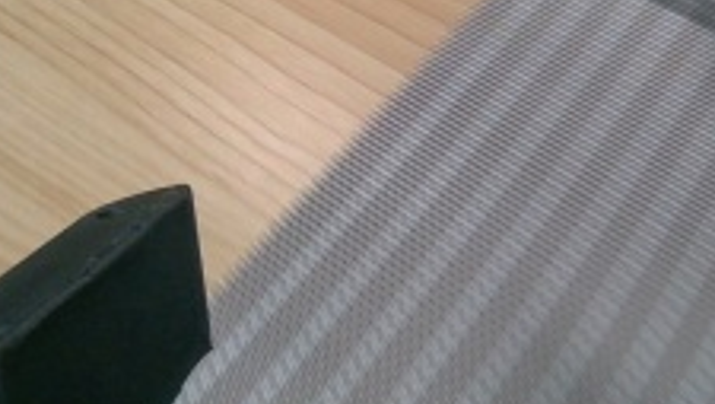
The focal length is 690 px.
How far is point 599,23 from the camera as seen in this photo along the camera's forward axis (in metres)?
0.189

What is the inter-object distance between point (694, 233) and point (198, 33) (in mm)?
148

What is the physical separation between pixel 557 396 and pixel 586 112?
0.245ft

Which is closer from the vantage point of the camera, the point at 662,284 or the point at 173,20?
the point at 662,284

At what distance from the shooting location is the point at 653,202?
16.2 centimetres

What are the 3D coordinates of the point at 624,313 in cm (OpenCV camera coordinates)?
(6.1, 2.6, 15.1)

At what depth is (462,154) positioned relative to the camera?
177 mm

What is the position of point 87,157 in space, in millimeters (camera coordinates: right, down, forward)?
(-69, -12, 194)

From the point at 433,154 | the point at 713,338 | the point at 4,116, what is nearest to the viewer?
the point at 713,338

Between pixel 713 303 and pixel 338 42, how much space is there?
0.122 meters

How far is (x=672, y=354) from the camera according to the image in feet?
0.476

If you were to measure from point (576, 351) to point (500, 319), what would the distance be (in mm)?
18

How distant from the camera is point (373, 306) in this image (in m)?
0.162

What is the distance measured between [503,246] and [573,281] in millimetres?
18

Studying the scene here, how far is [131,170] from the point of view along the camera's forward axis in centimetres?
19.0

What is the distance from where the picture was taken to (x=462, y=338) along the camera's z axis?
0.155m

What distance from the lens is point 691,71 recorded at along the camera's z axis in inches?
6.98

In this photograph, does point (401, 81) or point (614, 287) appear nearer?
point (614, 287)

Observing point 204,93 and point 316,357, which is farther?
point 204,93

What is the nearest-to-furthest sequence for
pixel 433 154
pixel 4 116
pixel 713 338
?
1. pixel 713 338
2. pixel 433 154
3. pixel 4 116

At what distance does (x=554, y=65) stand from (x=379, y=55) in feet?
0.162

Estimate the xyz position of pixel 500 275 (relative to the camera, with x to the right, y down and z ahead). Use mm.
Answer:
(34, 17, 160)

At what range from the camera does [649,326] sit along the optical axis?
0.149 metres
